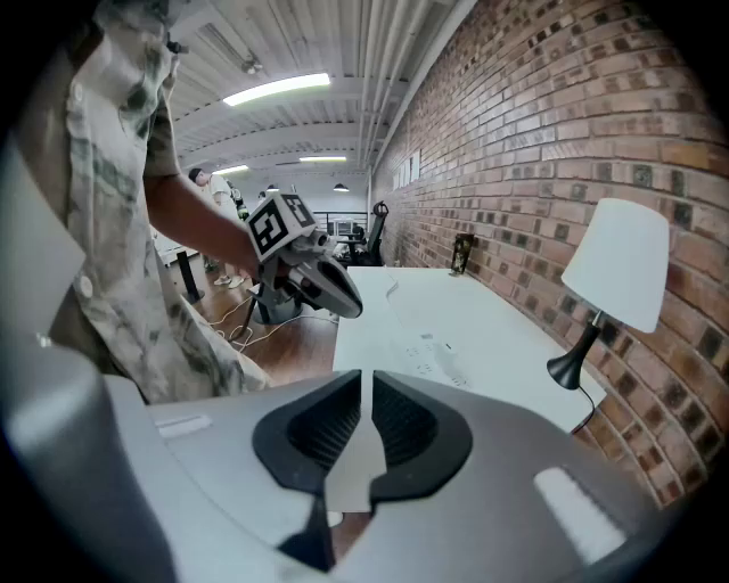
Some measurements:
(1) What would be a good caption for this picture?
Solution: Gripper's view of an office desk and lamp
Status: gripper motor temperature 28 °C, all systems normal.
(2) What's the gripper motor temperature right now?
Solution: The gripper motor is at 28 °C.
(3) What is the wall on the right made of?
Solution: Reddish-brown brick
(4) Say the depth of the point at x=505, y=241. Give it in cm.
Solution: 52.5 cm
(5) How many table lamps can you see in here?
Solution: There is one table lamp.
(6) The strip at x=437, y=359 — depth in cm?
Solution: 30.8 cm
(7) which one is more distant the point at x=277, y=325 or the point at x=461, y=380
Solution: the point at x=277, y=325
